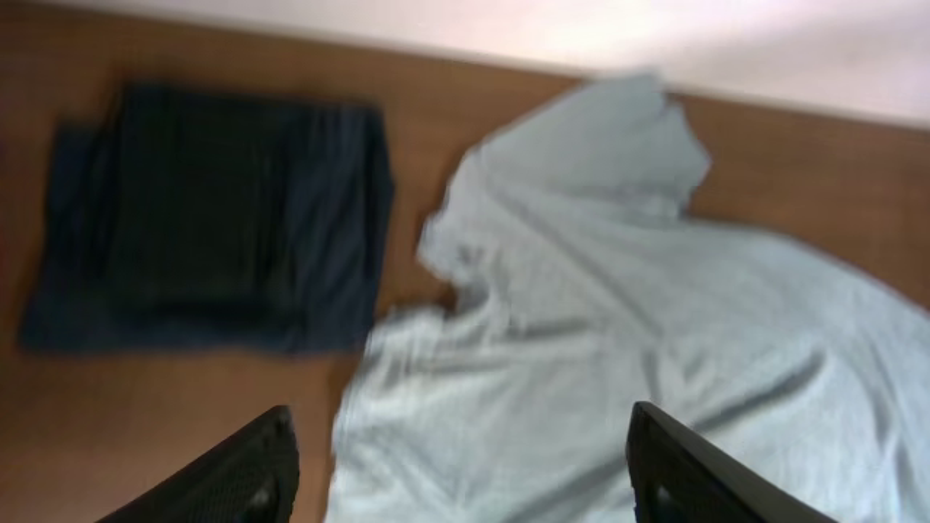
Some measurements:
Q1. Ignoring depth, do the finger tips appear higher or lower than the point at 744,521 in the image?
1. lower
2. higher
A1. 2

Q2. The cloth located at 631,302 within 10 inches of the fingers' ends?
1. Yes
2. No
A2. 2

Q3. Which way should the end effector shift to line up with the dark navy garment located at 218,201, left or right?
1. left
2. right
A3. 1

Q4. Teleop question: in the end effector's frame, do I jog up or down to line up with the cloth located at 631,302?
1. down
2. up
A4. 1

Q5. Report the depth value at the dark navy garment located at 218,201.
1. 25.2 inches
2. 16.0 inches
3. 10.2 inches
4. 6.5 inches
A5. 2

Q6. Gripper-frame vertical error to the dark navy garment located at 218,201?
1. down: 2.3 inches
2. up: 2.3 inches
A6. 1

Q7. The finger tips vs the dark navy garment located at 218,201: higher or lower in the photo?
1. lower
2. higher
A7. 1

